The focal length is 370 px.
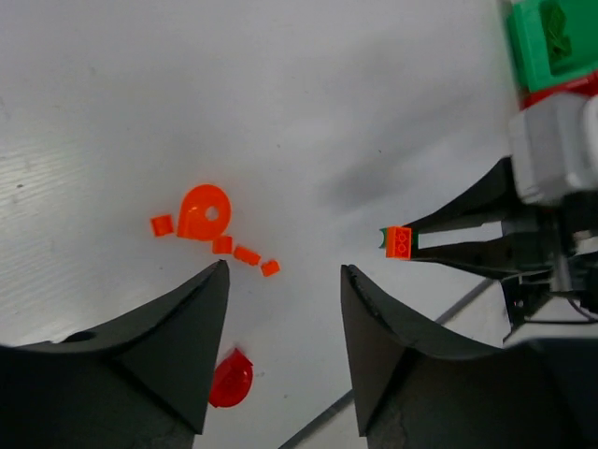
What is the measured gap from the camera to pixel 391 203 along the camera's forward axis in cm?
43.0

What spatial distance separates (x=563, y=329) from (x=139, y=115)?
765mm

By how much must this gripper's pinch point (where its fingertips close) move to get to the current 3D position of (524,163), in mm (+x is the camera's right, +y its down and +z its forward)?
(104, -45, 7)

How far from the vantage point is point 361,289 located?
113mm

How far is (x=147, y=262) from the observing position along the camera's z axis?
302 mm

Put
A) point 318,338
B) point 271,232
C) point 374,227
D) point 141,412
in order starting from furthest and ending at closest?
1. point 374,227
2. point 318,338
3. point 271,232
4. point 141,412

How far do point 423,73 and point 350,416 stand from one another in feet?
1.363

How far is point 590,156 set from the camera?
0.441ft

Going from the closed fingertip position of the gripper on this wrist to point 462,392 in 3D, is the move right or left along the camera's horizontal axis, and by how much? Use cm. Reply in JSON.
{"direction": "right", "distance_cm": 2.8}

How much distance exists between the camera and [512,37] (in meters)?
0.521

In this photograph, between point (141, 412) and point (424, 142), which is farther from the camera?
point (424, 142)

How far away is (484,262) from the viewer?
22.9 cm

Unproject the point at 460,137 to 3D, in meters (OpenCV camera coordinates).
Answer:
(0.216, -0.119, 0.484)

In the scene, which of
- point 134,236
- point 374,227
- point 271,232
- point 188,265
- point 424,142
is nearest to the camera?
point 134,236

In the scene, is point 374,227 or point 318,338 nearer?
point 318,338

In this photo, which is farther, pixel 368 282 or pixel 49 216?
pixel 49 216

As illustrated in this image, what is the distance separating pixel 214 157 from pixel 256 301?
140 millimetres

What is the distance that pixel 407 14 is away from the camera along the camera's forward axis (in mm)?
428

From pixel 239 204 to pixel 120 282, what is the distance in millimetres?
120

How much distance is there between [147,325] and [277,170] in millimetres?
284

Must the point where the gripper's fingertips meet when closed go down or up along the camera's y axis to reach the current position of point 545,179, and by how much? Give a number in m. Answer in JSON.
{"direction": "up", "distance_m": 0.037}

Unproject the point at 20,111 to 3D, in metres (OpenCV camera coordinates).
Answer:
(-0.196, -0.081, 0.255)

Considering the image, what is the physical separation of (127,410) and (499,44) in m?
0.625

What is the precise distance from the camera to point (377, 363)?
0.278 ft

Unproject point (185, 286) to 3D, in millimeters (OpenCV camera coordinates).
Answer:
(-34, 18, 112)

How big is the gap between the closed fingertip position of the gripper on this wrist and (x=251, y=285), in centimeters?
20.7

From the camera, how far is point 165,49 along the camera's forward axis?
301 millimetres
